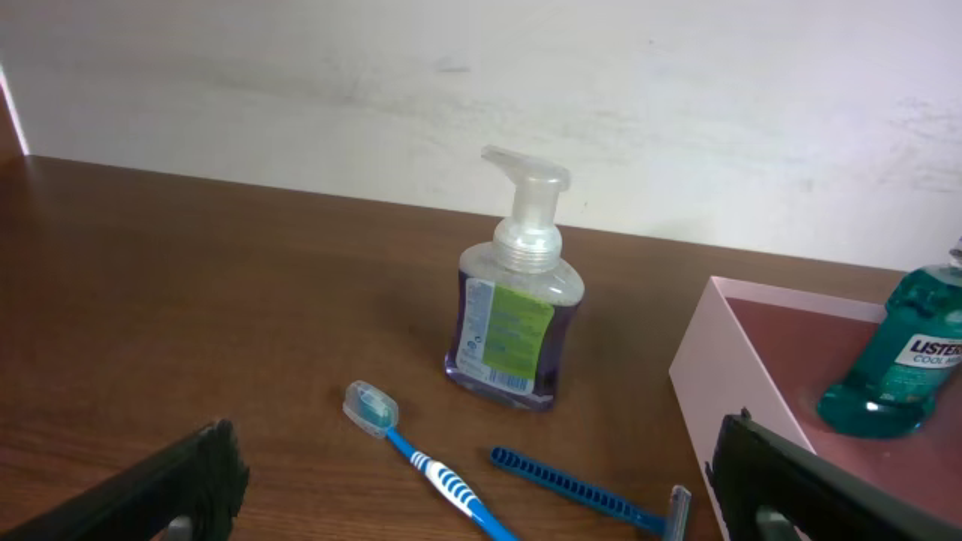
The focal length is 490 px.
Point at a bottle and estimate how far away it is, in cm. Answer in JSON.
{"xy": [522, 287], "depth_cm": 29.1}
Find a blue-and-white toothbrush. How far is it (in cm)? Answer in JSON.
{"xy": [372, 412], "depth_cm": 29.9}
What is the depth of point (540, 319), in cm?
29.7
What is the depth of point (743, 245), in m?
0.65
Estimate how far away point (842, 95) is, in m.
0.55
